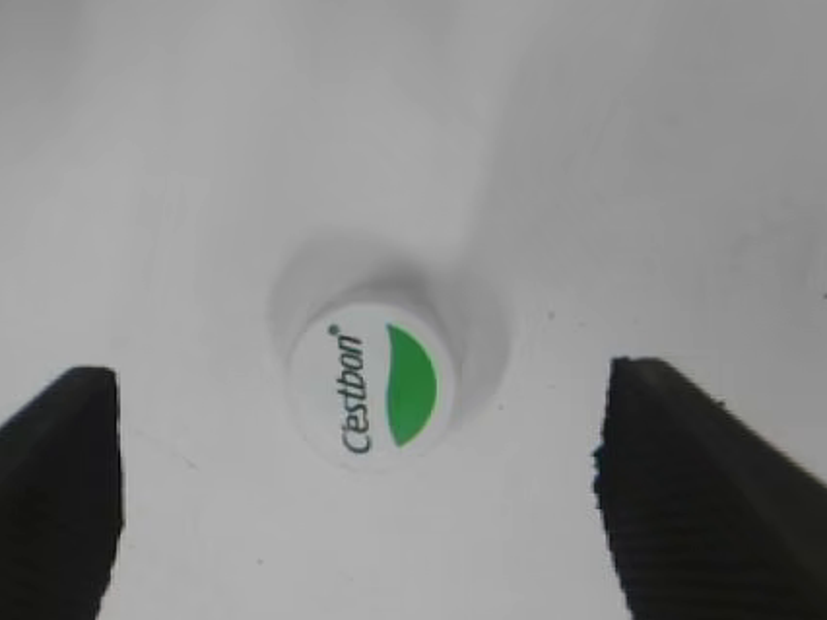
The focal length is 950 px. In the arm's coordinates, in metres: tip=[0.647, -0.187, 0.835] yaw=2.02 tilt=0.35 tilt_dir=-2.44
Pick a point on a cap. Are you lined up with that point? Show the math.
Cap: at (375, 379)
Spot straight below the gripper: (381, 363)
Error right in the image ≈ -0.001 m
Error up in the image ≈ -0.003 m
Image right, in the arm's axes = (cos(yaw), sin(yaw)) = (cos(2.02), sin(2.02)) = (-0.434, 0.901)
Image up, in the arm's axes = (-sin(yaw), cos(yaw)) = (-0.901, -0.434)
Move = error right * image right + error up * image up = -0.001 * (-0.434, 0.901) + (-0.003) * (-0.901, -0.434) = (0.003, 0.000) m
Target = tip + move = (0.647, -0.187) + (0.003, 0.000) = (0.650, -0.187) m
Length of the move = sqrt(0.003^2 + 0.000^2) = 0.003 m
Lined up (within 0.02 m)? 0.003 < 0.02, so yes
